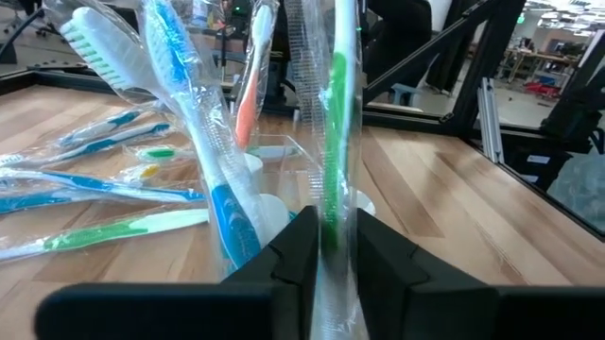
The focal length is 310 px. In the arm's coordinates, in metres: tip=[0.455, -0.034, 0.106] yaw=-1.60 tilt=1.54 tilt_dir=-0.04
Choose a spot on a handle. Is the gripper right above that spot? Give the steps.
Handle: at (333, 204)
Where the gripper would land: (332, 225)
Error right in the image ≈ -0.003 m
Error up in the image ≈ -0.011 m (measured parallel to the ground, though from here the point appears above the landing spot)
Image right, in the arm's axes = (cos(yaw), sin(yaw)) = (cos(-1.60), sin(-1.60)) = (-0.029, -1.000)
Image up, in the arm's axes = (-sin(yaw), cos(yaw)) = (1.000, -0.029)
Move = error right * image right + error up * image up = -0.003 * (-0.029, -1.000) + (-0.011) * (1.000, -0.029) = (-0.011, 0.003) m
Target = tip + move = (0.455, -0.034) + (-0.011, 0.003) = (0.444, -0.031) m
Distance to move = sqrt((-0.011)^2 + 0.003^2) = 0.011 m
Lined up (within 0.02 m)? 0.011 < 0.02, so yes
